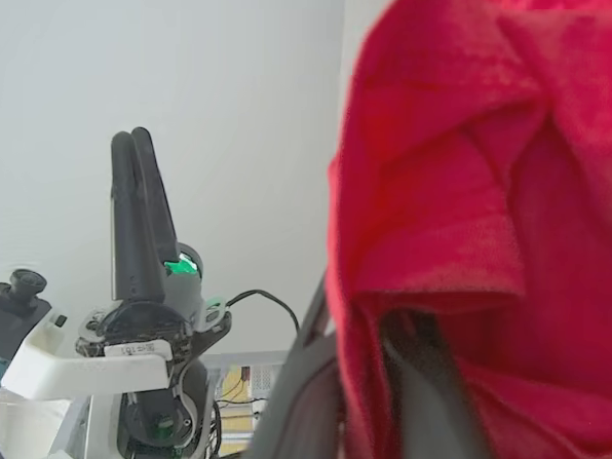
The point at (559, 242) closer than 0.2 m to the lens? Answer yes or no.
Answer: Yes
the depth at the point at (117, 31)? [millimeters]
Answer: 621 mm
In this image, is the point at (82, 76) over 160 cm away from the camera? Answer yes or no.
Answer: No
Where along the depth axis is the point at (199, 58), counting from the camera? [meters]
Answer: 0.637 m
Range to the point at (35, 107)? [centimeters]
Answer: 62.8 cm
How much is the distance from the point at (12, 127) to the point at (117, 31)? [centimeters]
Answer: 16.7 cm
